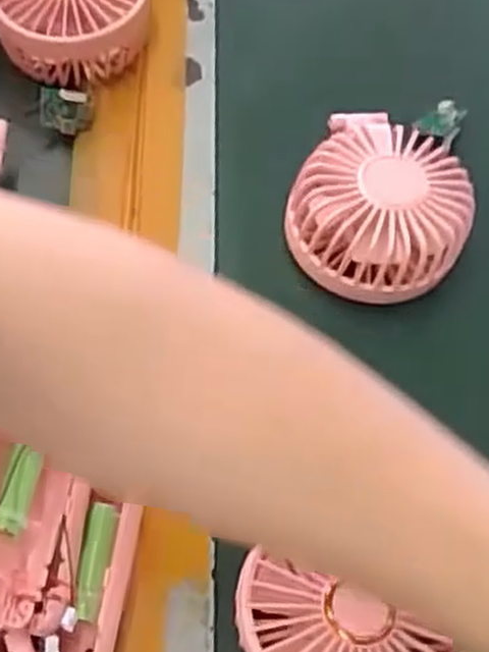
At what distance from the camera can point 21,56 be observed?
1.472 feet

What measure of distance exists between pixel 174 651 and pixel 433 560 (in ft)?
0.472

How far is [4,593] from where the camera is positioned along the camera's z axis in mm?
294

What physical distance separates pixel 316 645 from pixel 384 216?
0.663ft

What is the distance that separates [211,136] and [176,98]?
4.0cm

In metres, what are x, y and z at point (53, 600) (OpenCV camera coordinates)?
(-0.077, 0.111, 0.305)

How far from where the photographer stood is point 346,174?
0.412 metres

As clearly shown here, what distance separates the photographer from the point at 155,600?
330mm

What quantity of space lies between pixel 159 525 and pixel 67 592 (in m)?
0.050

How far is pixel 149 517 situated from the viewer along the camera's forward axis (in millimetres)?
336

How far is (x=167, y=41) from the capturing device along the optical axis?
18.73 inches

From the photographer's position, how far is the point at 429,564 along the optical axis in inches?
9.17

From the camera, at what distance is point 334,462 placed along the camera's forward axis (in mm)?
232

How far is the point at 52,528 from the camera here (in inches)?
12.50

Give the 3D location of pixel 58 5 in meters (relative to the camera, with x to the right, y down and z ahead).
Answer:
(-0.105, -0.177, 0.447)

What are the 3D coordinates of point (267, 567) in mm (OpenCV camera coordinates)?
(8, 97, 314)
